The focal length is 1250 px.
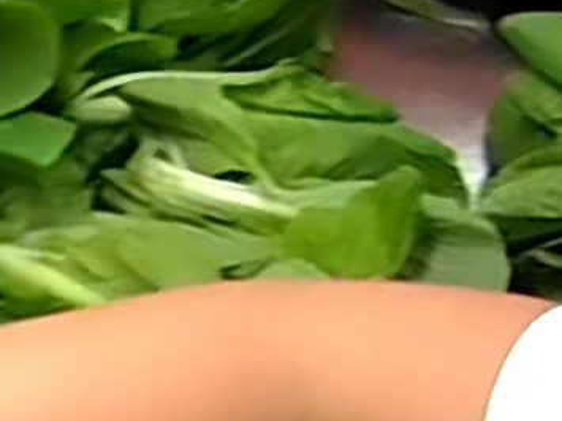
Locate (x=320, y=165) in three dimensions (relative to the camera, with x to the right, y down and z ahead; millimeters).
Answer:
(22, -25, 700)

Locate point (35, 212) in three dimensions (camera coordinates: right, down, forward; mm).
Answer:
(-121, 1, 637)

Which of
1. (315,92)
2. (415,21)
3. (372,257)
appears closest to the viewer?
(372,257)

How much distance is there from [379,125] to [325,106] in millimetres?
35

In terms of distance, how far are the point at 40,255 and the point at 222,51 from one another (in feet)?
0.847

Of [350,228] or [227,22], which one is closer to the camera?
[350,228]

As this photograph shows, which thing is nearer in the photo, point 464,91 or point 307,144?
point 307,144

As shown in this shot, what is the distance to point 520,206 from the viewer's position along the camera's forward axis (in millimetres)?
690

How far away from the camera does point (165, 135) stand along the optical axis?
703 mm

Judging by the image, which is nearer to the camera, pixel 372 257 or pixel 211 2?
pixel 372 257

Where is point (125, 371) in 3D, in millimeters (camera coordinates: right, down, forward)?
(-37, 38, 303)

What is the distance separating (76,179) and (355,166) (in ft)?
0.510

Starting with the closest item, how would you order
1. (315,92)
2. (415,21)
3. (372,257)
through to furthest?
(372,257) < (315,92) < (415,21)

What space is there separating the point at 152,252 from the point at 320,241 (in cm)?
9.9

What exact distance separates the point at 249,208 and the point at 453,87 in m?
0.297

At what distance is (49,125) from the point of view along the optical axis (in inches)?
23.16

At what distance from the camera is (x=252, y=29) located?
80.1cm

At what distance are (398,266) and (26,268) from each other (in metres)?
0.185

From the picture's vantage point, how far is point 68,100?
740 millimetres

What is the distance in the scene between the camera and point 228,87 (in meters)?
0.708

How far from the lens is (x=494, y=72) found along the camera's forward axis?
2.911 feet

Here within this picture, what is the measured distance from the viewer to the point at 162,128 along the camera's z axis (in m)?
0.708

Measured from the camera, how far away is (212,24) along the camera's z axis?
0.757 metres
